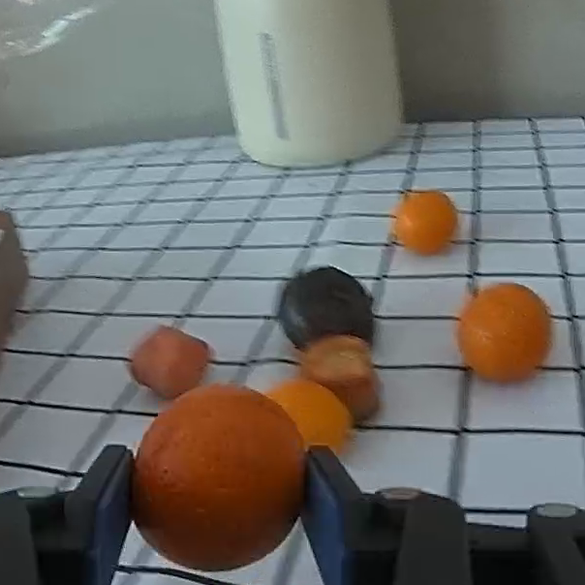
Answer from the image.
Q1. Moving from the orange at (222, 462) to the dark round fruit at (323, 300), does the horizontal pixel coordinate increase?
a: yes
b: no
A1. a: yes

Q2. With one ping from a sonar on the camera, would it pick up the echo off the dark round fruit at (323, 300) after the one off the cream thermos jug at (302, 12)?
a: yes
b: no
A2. b: no

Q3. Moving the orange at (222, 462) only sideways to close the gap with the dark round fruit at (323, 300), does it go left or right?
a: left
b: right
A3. b: right

